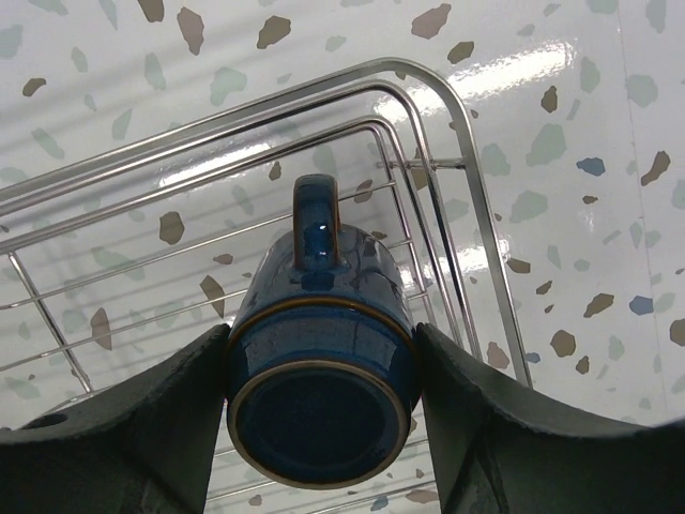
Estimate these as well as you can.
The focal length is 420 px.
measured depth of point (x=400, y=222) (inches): 9.0
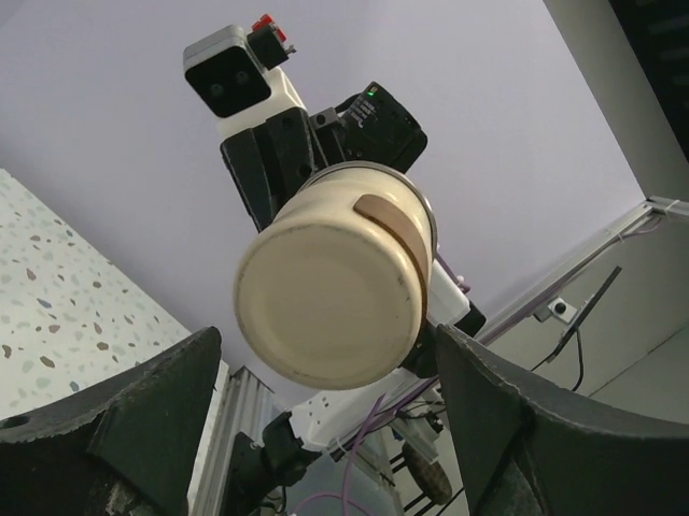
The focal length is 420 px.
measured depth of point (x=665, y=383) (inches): 94.7
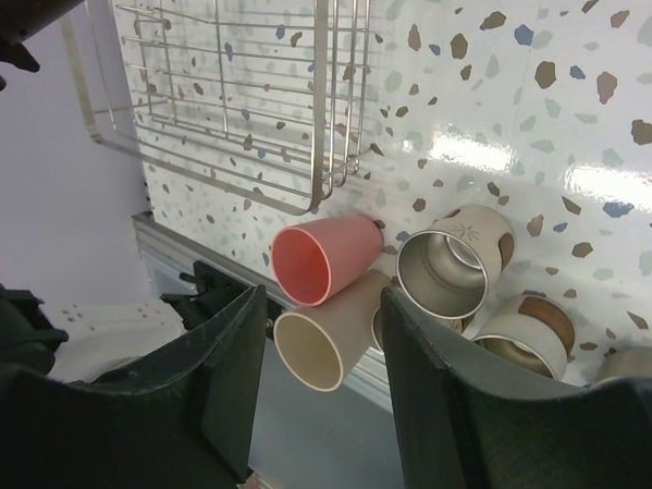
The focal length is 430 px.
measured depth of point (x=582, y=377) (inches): 15.0
